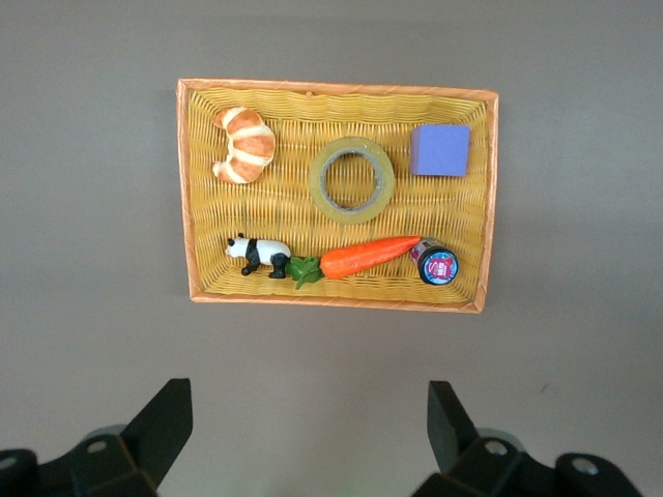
**Question:** Euclidean distance, fingertips → the tape at (346, 145)?
**Answer:** 39.8 cm

**Question:** What is the forward (approach-axis) distance from the jaw tips to the basket at (309, 114)?
**Answer:** 39.2 cm

**Question:** How far apart sideways are the gripper tips and the basket at (309, 114), and in what direction?
**Answer:** 2.5 cm to the left

**Question:** Along the direction of approach, how far does the croissant at (252, 144) lie ahead of the tips?
**Answer:** 36.0 cm

**Question:** sideways move needed to align with the croissant at (252, 144)?
**Answer:** 9.5 cm to the left

